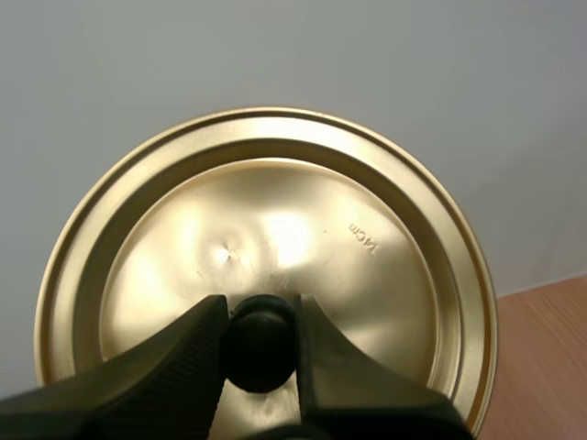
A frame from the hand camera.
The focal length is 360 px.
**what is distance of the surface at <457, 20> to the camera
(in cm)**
22.6 cm from the camera.

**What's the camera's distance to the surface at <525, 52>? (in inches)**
The camera is 9.8 in from the surface at <525, 52>.

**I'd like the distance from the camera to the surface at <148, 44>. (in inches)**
It's about 7.9 in away.

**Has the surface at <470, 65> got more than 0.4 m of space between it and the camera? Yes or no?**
no

